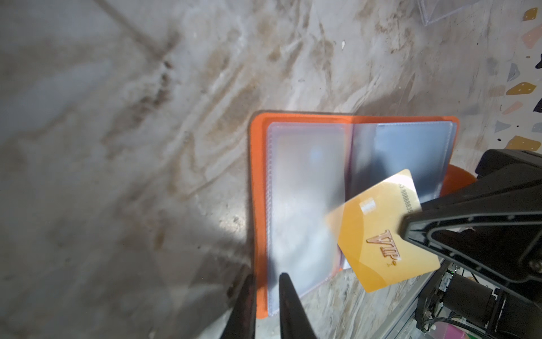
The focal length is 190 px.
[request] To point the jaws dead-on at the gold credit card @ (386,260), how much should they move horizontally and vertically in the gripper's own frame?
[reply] right by 85 millimeters / down by 20 millimeters
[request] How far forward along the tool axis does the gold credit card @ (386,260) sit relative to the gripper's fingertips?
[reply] 32 millimeters
